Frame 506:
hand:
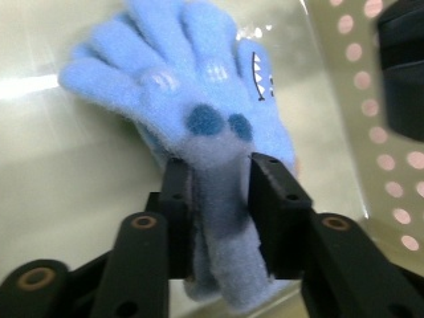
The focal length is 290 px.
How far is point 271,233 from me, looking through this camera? 76 millimeters.
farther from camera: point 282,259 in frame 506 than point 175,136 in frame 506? no
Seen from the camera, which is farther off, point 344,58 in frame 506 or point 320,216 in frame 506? Point 344,58 in frame 506 is further.
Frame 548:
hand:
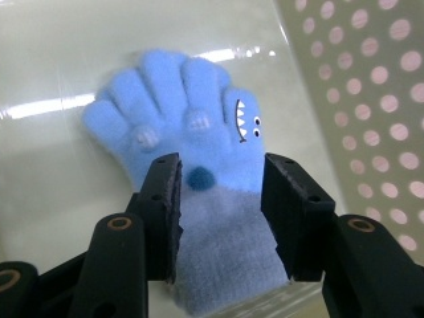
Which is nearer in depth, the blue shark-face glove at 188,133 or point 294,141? The blue shark-face glove at 188,133 is the nearer one.
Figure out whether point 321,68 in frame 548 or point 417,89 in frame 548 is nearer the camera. Looks like point 417,89 in frame 548.
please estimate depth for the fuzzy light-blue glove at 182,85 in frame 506 Maybe 108 millimeters.
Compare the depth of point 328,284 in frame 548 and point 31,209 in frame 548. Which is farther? Point 31,209 in frame 548 is further.
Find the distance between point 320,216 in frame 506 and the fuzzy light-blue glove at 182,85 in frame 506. Somewhere around 68 millimeters.
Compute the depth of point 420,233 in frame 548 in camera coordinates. 153 millimeters from the camera.
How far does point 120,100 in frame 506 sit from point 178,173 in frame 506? That's roughly 40 millimeters.
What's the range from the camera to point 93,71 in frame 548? The camera is 157 millimeters from point 93,71 in frame 548.
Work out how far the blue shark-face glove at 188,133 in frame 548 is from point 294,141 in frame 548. ~79 millimeters
